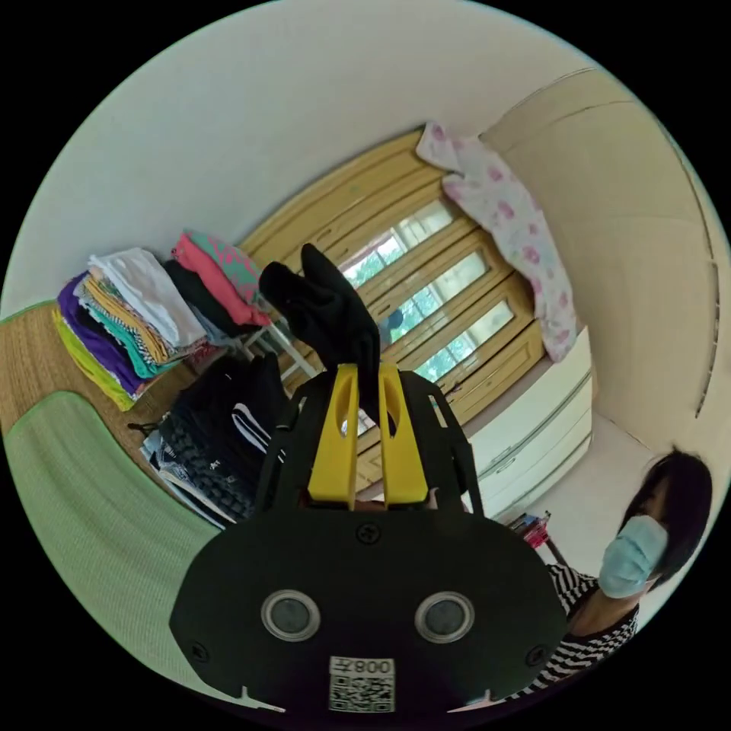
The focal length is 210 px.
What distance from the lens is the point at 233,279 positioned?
1.764 feet

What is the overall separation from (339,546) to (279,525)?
18 mm

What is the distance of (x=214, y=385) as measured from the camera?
340 mm

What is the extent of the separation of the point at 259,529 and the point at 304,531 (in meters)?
0.014

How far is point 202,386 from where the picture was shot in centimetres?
32.5

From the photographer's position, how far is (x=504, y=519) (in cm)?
238.7

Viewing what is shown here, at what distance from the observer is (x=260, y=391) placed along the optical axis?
0.384 m

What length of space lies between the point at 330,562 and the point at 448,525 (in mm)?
33

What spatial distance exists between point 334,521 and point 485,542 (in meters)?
0.042

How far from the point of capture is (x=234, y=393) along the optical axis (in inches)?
14.20

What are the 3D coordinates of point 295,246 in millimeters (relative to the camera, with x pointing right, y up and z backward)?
(-347, 593, -876)

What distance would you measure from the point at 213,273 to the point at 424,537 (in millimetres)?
768

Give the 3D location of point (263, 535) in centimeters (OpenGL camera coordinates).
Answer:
(-2.9, -4.4, -4.5)

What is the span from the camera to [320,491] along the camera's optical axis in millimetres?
63

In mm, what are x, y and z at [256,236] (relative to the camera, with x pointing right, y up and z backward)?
(-525, 635, -804)

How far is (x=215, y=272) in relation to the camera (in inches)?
20.59

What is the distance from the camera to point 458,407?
1.441 metres
